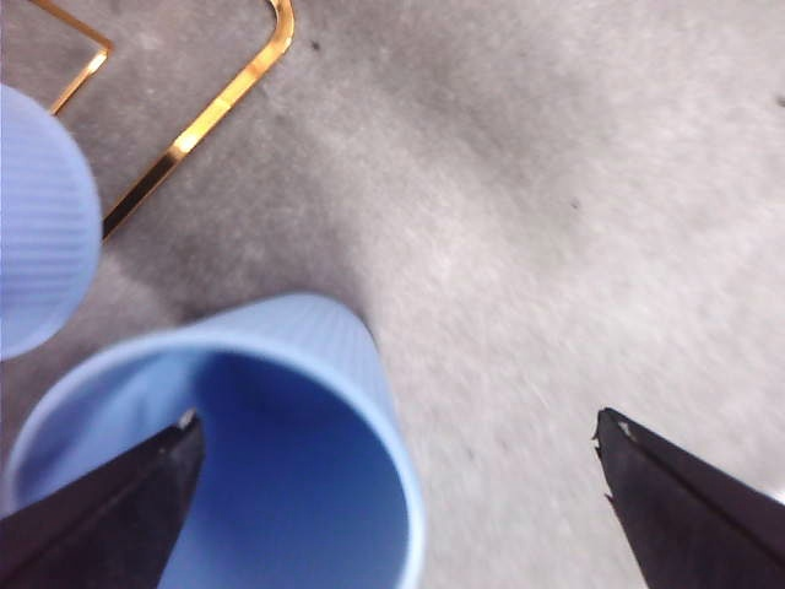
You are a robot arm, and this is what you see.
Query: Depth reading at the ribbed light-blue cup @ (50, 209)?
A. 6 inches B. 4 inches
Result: A
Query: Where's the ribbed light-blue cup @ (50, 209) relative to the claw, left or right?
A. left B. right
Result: A
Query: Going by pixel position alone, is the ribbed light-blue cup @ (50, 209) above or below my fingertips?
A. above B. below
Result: A
